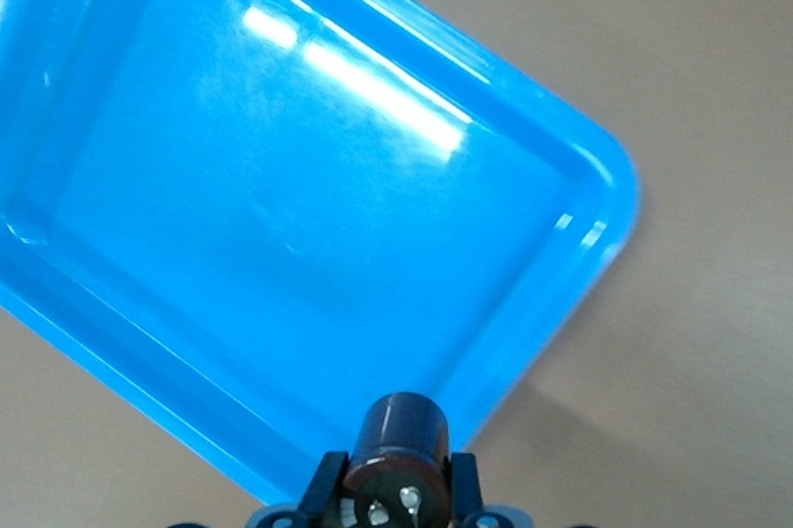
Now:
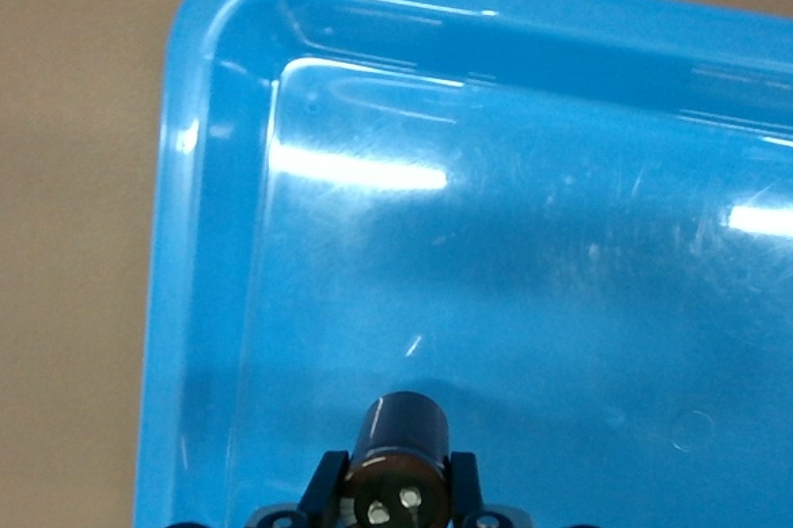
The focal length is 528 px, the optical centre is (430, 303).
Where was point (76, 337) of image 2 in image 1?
out of view
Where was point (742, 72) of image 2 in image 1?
out of view
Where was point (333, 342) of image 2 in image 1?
[112, 91]
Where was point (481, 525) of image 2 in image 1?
on the gripper
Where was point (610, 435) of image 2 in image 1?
[251, 221]
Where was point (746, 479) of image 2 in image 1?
[321, 287]
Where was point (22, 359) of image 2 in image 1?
out of view
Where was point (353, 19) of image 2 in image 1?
out of view
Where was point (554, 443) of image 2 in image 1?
[218, 212]
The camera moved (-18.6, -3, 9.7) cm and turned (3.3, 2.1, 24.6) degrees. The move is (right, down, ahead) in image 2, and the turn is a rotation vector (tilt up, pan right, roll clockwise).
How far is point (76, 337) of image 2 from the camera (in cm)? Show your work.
In image 1: out of view, so can't triangulate
Estimated depth ≈ 20.4 cm
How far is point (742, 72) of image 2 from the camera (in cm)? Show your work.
In image 1: out of view, so can't triangulate
Estimated depth ≈ 14.7 cm
